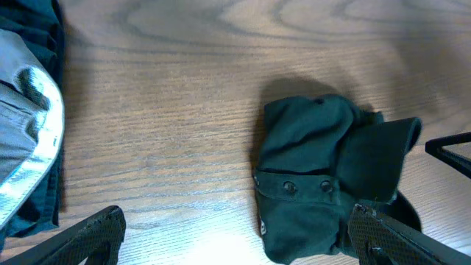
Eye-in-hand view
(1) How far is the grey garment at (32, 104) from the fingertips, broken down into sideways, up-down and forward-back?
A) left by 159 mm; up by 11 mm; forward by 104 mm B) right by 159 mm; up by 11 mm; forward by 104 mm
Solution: A
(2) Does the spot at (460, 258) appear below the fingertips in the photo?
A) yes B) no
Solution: A
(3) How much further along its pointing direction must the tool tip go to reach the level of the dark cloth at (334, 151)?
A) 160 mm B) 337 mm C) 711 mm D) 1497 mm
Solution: A
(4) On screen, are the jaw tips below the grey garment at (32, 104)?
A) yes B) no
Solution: A
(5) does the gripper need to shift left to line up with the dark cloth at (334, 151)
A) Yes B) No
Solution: B
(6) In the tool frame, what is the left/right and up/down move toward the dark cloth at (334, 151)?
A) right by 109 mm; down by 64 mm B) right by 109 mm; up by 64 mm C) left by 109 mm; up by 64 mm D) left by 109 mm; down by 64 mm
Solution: A
